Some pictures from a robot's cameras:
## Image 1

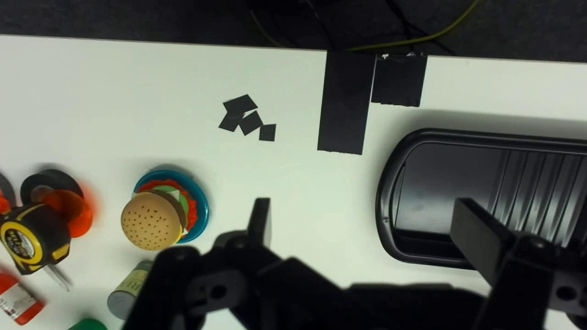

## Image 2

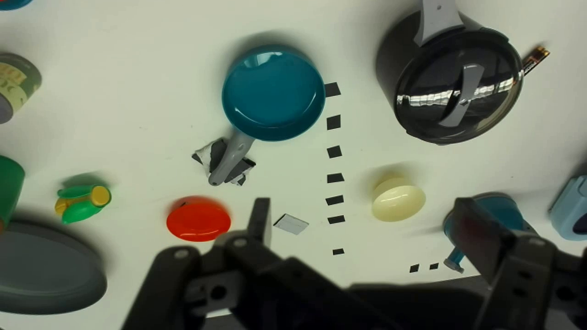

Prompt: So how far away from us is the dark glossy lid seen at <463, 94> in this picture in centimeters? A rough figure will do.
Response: 30

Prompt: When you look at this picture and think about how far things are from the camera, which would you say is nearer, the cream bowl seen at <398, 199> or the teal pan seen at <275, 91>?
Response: teal pan

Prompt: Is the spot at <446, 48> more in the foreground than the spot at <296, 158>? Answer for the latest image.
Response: yes

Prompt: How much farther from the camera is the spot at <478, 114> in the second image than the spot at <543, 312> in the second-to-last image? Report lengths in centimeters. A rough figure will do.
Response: 25

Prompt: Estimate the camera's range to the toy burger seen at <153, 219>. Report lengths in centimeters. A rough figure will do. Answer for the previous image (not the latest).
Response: 36

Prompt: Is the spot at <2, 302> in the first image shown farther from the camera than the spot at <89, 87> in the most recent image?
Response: yes

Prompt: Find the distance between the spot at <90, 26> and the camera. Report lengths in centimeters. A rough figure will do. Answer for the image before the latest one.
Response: 120

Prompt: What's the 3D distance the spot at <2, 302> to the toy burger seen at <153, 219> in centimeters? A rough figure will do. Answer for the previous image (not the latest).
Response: 30

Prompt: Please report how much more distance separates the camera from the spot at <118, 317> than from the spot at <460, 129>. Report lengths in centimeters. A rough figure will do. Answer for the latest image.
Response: 39

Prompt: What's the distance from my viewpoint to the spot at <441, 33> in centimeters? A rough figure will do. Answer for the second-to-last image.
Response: 105

